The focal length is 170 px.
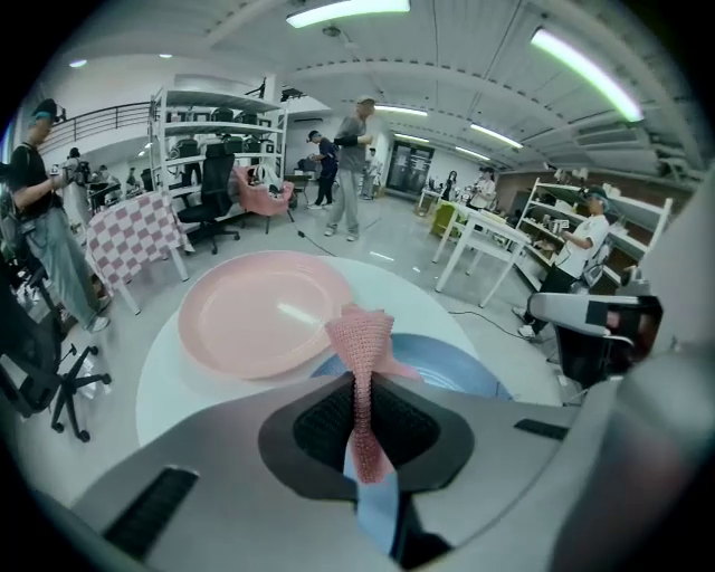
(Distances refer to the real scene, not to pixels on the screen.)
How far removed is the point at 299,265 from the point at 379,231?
2511 millimetres

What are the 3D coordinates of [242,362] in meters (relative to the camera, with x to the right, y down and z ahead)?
(-0.136, 0.087, 0.166)

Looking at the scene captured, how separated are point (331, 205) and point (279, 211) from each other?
163.3 centimetres

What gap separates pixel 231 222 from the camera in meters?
2.086

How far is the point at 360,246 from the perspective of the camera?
2068 mm

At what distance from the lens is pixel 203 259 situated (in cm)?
134.3

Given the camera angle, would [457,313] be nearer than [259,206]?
Yes

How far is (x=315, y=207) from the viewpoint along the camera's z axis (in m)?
3.197

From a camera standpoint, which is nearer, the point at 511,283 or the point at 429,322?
the point at 429,322

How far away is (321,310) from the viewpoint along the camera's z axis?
0.257m

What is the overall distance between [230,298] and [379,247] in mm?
2043

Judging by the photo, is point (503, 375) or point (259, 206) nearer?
point (503, 375)

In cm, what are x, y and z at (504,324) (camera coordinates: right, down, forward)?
(143.9, 35.9, 136.1)

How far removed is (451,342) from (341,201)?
210.1cm

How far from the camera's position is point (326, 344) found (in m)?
0.183

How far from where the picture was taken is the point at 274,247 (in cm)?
171.6

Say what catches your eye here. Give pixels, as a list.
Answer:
- pink cloth (362,348)

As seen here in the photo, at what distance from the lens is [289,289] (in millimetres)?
280
